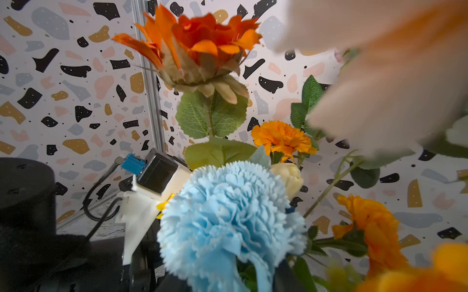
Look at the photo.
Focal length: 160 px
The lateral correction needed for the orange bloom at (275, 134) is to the right.
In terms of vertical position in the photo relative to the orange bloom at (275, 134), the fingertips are further down.
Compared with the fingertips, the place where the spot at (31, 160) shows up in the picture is higher.
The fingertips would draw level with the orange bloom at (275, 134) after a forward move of 0.102m.
